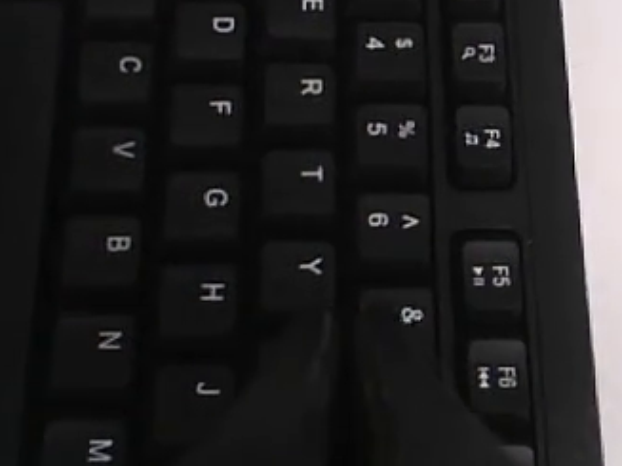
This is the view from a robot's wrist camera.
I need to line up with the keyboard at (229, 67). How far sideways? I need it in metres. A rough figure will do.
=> 0.02 to the left
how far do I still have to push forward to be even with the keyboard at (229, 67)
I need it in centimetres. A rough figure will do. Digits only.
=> 9
